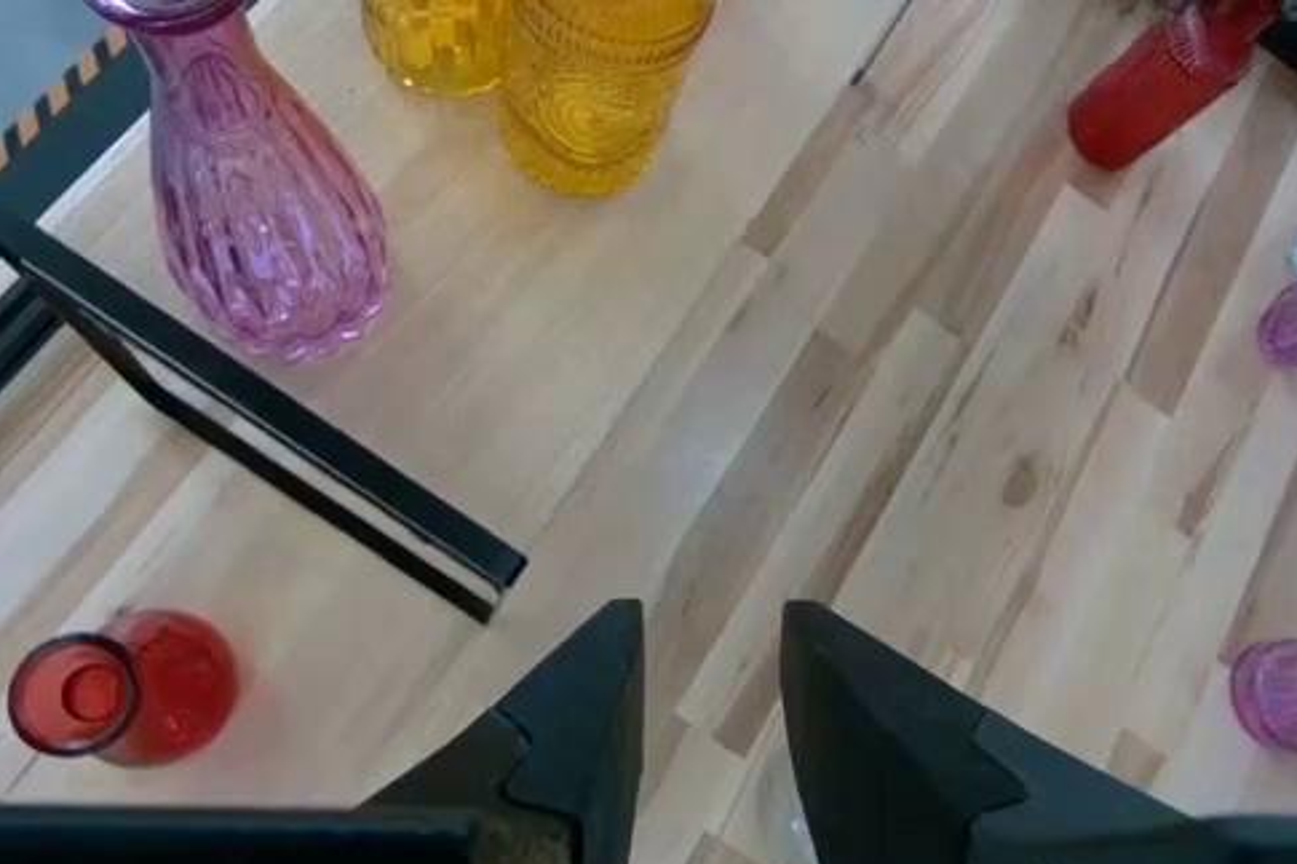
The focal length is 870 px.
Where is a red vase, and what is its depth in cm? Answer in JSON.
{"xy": [119, 691], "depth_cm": 31.5}
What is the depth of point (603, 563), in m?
0.454
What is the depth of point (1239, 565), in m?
0.529
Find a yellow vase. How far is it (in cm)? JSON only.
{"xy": [600, 52], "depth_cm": 26.3}
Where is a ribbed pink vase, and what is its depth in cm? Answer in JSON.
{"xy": [268, 204], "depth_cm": 23.8}
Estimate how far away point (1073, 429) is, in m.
0.526
